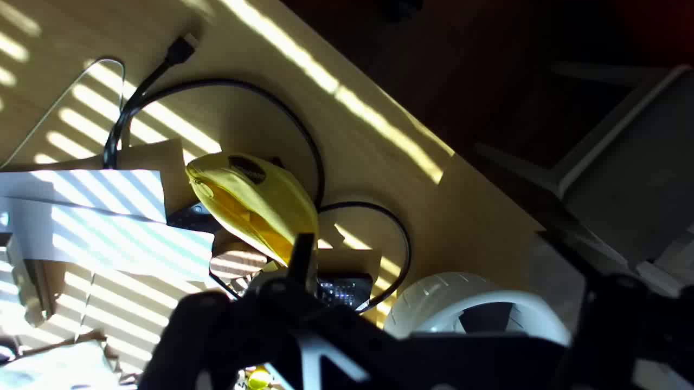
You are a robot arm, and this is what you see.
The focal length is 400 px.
Input: depth from camera for the case @ (255, 189)
(Unit: mm) Tell me briefly.
Output: About 421 mm from the camera.
Input: depth from camera for the surface at (491, 202)
(Unit: mm) Tell me briefly.
Output: About 592 mm from the camera.
Input: depth from camera for the surface at (387, 255)
(Unit: mm) Tell me briefly.
Output: About 583 mm from the camera.
Input: depth from camera for the surface at (322, 119)
(Unit: mm) Tell me briefly.
Output: About 495 mm from the camera.
Input: depth from camera for the surface at (454, 65)
(Unit: mm) Tell me briefly.
Output: About 1290 mm from the camera.
